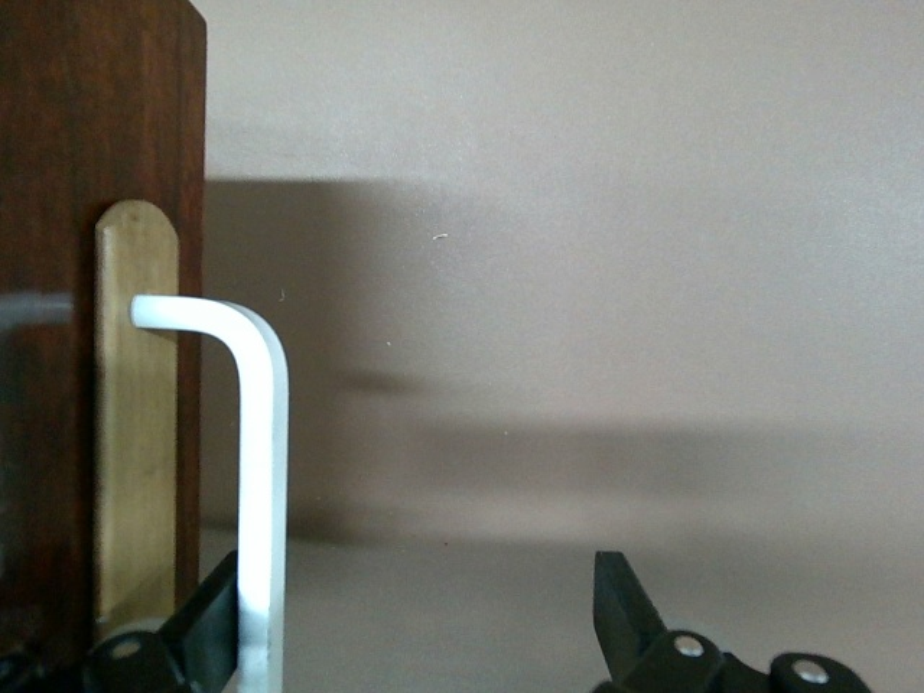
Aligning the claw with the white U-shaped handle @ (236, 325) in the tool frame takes 42 millimetres left and 71 millimetres up.
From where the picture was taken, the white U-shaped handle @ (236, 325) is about 127 millimetres away.
